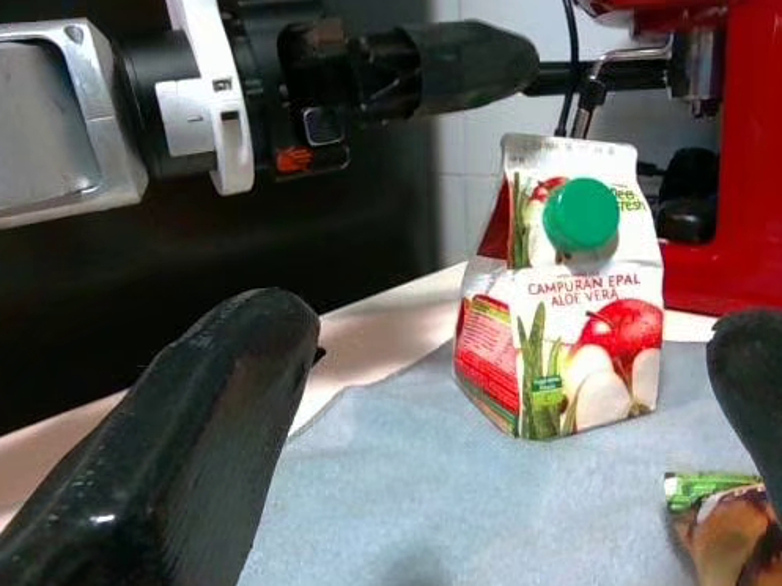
The green cap: how wide? Tell me briefly.
Answer:
The span of the green cap from edge to edge is 0.031 m.
camera to the cloth distance pls
Tell me briefly.
Answer:
The z-distance from the camera to the cloth is 0.199 m.
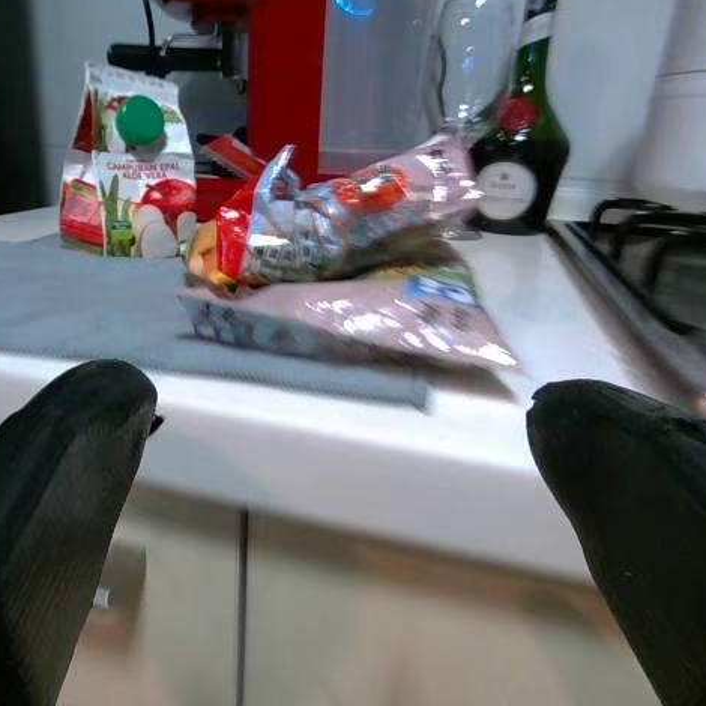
camera to the green cap distance pls
Tell me briefly.
Answer:
The z-distance from the camera to the green cap is 0.401 m.
